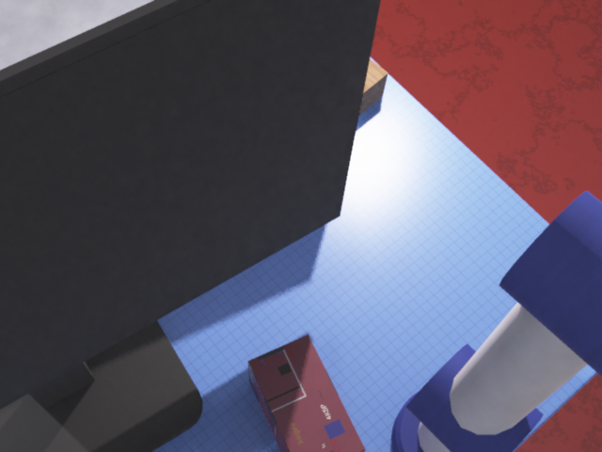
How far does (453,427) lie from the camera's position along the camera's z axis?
2.062ft

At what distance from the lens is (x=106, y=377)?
0.78 meters

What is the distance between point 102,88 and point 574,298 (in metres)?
0.28

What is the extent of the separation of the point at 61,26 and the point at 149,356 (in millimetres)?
417

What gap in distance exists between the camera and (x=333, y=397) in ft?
2.36

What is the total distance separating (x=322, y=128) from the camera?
60.2 cm

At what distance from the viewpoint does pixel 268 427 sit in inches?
30.58

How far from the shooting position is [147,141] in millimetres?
480

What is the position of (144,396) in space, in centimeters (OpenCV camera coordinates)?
(-15.5, 16.9, 77.5)

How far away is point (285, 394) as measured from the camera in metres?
0.72

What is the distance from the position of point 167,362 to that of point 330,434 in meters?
0.19

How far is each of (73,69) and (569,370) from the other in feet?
1.13

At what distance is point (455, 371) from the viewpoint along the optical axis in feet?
2.08

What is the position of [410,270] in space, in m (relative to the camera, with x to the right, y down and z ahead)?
(0.119, 0.049, 0.859)

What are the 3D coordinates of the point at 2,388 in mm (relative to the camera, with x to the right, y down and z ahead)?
(-248, 135, 645)

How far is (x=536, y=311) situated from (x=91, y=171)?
10.80 inches

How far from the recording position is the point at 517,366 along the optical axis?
515 mm
